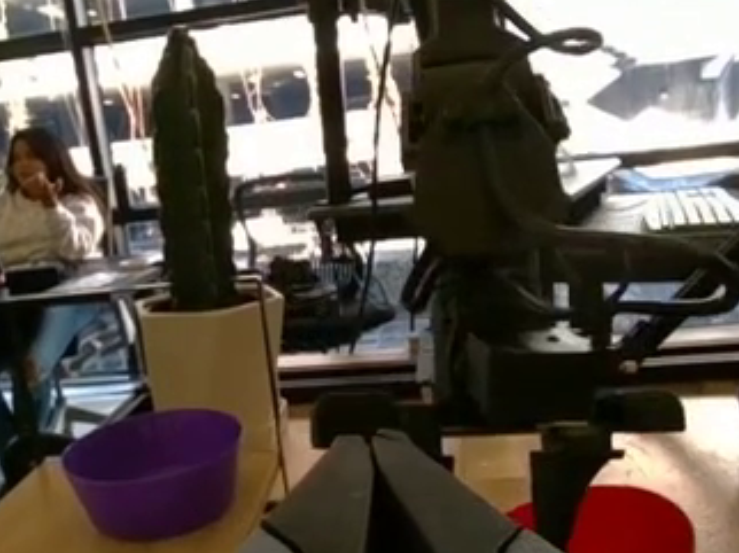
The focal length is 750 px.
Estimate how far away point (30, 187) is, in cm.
250.1
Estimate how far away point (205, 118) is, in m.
0.615
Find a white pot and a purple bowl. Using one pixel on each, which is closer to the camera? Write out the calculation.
White pot: pixel (209, 354), depth ~ 63.4 cm
Purple bowl: pixel (127, 455), depth ~ 56.0 cm
Comparison: 56.0 < 63.4
Closer to the camera: purple bowl
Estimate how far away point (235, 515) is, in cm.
53.0
